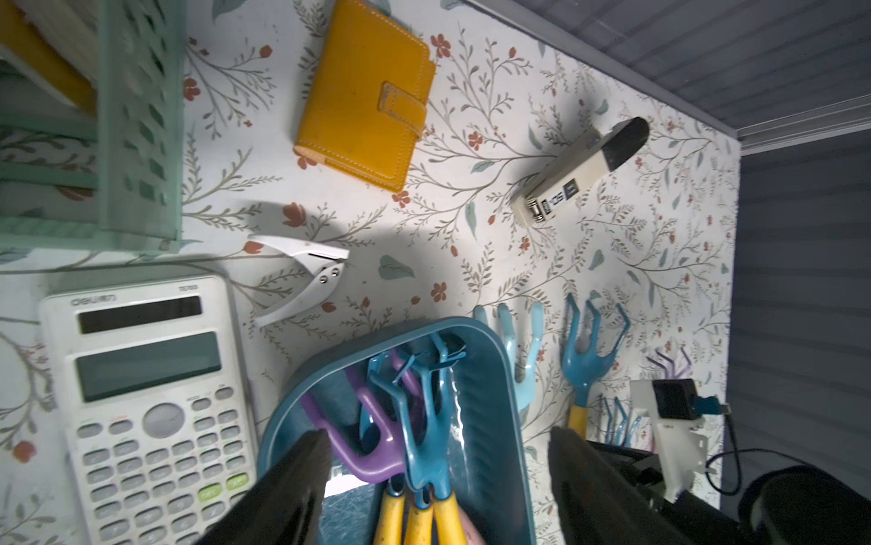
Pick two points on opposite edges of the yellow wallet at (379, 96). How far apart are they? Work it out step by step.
Physical span ≈ 7.7 cm
Opposite edges: (314, 77), (426, 110)
Apparent span = √((426 - 314)² + (110 - 77)²) = 117 px
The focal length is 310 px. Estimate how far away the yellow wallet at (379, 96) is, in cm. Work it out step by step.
Distance = focal length × physical span / apparent span = 310 × 7.7 / 117 = 20.4 cm
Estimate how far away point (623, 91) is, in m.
0.368
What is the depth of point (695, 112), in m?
0.458
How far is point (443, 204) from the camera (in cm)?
26.0
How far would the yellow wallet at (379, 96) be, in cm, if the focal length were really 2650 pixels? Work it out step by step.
Distance = focal length × physical span / apparent span = 2650 × 7.7 / 117 = 174.4 cm
